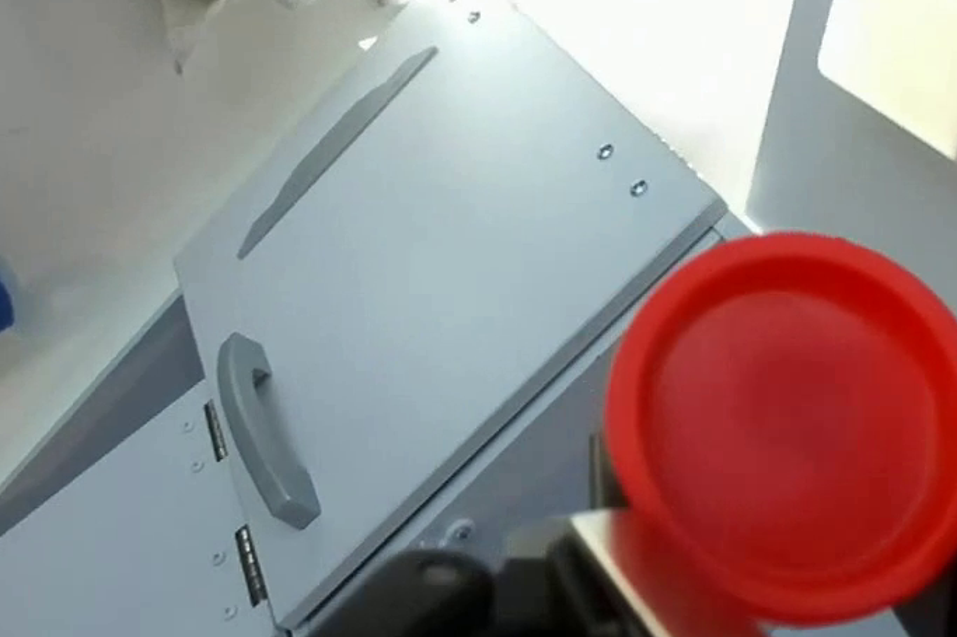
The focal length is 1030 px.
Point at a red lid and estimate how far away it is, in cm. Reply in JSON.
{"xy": [799, 424], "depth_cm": 12.6}
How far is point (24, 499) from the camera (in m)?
0.688
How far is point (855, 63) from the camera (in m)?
0.278
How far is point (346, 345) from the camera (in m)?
0.491
